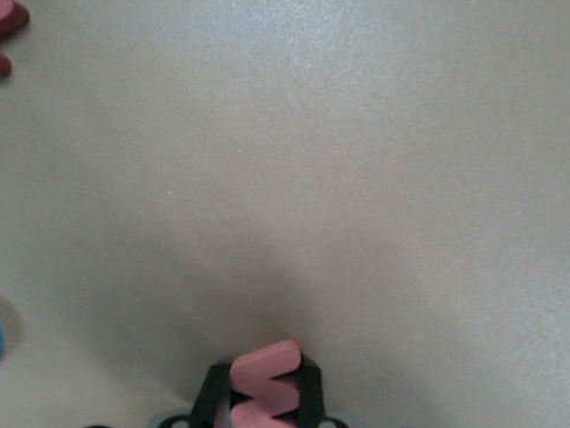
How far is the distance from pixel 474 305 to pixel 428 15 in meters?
0.096

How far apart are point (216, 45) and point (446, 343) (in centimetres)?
12.5

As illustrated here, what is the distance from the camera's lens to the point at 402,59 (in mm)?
145

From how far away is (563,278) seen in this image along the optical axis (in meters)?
0.149

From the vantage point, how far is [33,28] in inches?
5.82

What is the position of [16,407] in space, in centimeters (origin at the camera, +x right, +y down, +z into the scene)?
(-9.6, 6.9, 16.0)

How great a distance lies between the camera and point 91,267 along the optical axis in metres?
0.155

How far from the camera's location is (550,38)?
14.2 centimetres

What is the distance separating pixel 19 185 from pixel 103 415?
0.085 metres

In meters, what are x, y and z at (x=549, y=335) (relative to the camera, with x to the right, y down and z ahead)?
(0.091, 0.042, 0.151)

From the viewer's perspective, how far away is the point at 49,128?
151mm

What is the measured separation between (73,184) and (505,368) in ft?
0.527

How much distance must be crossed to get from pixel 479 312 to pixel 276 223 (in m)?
0.076

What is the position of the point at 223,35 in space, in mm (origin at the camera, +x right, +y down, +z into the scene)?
(-19, -57, 146)

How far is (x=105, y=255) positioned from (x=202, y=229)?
3.4cm

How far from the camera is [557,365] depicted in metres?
0.152

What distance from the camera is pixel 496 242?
14.9 centimetres

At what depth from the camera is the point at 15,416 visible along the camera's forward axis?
0.161m
